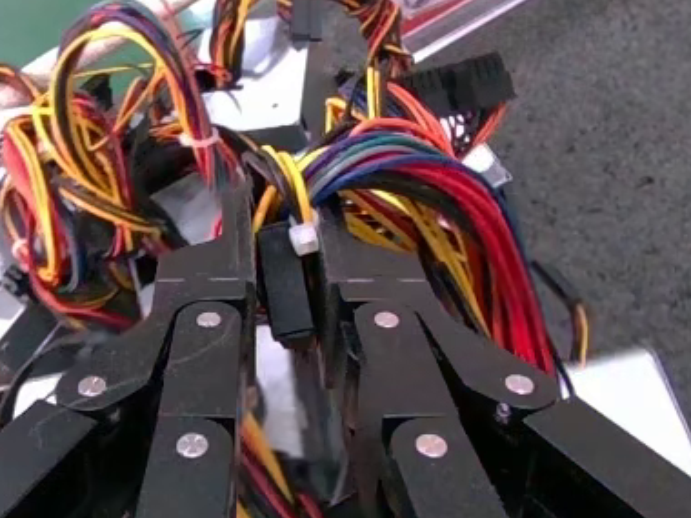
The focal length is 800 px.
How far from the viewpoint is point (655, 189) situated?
0.470 meters

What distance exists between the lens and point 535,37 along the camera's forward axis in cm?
57.5

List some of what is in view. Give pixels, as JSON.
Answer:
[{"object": "power supply", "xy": [640, 393]}]

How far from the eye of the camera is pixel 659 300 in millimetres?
431

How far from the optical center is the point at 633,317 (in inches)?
16.92

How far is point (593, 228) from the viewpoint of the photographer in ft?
1.532

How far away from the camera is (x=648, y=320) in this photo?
426 millimetres
